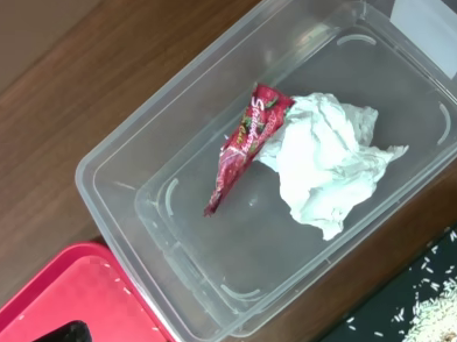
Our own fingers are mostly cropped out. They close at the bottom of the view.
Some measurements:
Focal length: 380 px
Query: Does the small red foil wrapper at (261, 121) lie closer than 36 cm to the tips of the claw?
Result: Yes.
